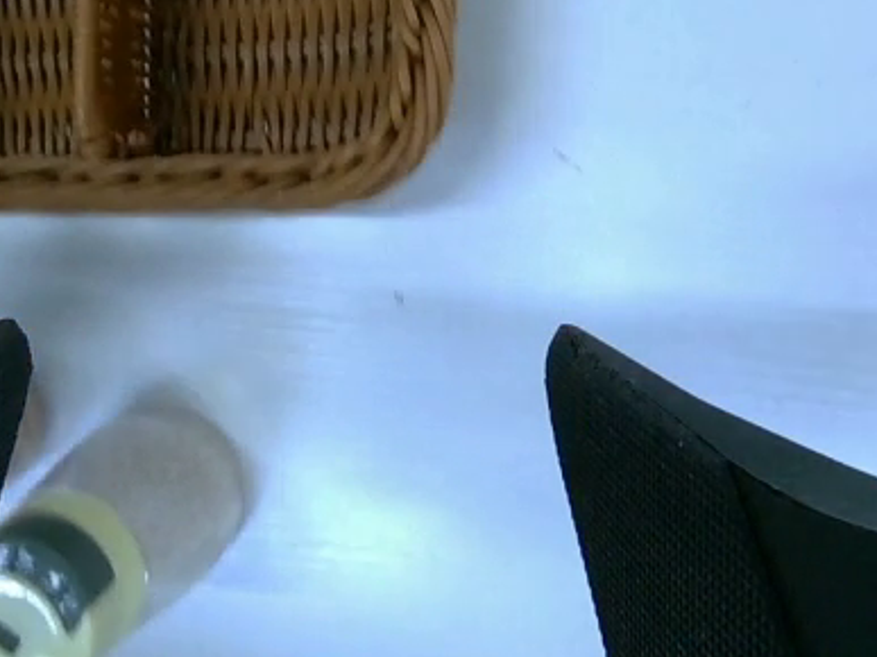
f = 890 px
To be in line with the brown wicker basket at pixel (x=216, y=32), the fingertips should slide 30 mm to the left.
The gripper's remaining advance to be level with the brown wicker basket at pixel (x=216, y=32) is 166 mm.
